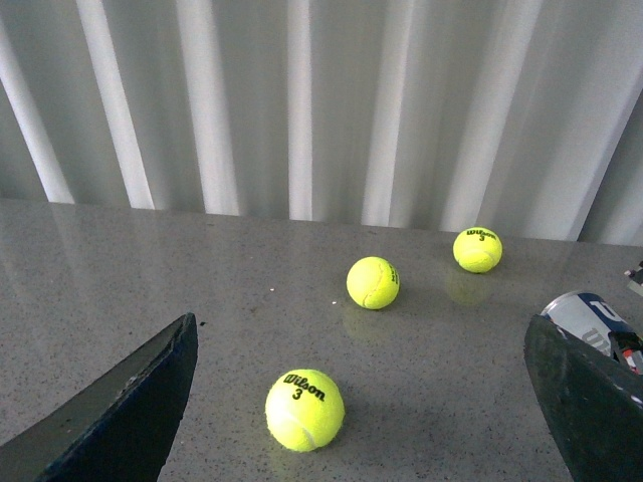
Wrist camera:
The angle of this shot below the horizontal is 30 degrees.
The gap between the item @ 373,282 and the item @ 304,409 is 15.4 cm.
